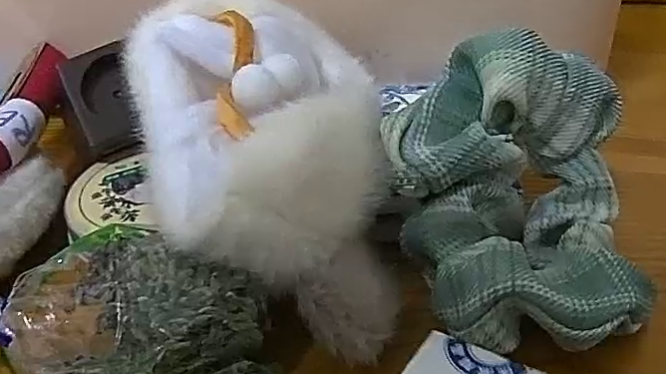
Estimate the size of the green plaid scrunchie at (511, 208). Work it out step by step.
Actual span ≈ 7.4 cm
Edges: (487, 34), (539, 327)
Span in the image = √((539 − 487)² + (327 − 34)²) = 298 px
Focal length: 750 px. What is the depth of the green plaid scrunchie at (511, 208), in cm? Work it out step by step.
Depth = focal length × actual span / span in the image = 750 × 7.4 / 298 = 18.6 cm
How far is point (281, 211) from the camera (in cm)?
16.3
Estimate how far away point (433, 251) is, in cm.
18.4
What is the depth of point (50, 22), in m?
0.240
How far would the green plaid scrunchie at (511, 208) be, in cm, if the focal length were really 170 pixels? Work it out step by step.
Depth = focal length × actual span / span in the image = 170 × 7.4 / 298 = 4.2 cm
